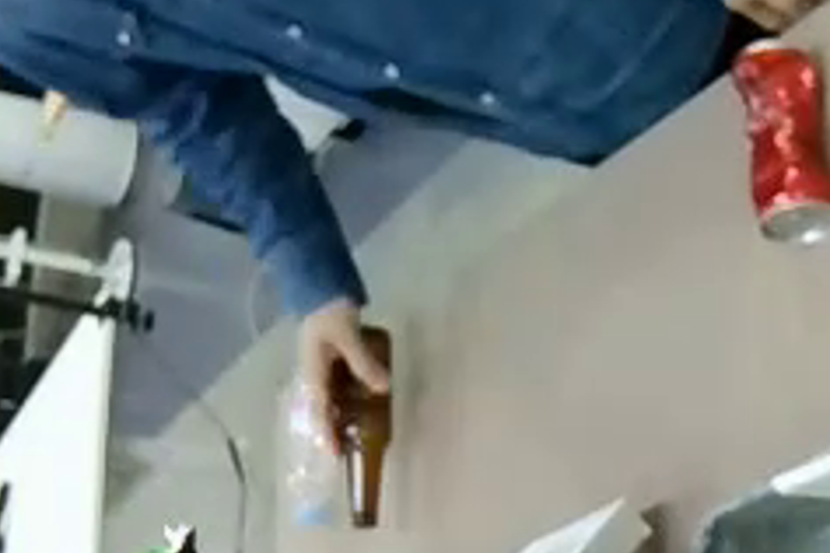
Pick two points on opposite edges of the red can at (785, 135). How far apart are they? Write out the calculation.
Actual size: about 13.3 cm
Endpoints: (768, 44), (807, 243)
Size in pixels = sqrt((807 - 768)^2 + (243 - 44)^2) = 203 px
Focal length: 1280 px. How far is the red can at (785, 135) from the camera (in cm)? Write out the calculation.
Distance from the camera = focal length * actual size / size in pixels = 1280 * 13.3 / 203 = 83.9 cm
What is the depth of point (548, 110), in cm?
105.6
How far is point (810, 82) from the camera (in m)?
0.81
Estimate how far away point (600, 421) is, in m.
0.96
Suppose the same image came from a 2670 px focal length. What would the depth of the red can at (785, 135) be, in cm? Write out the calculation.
Distance from the camera = focal length * actual size / size in pixels = 2670 * 13.3 / 203 = 174.9 cm
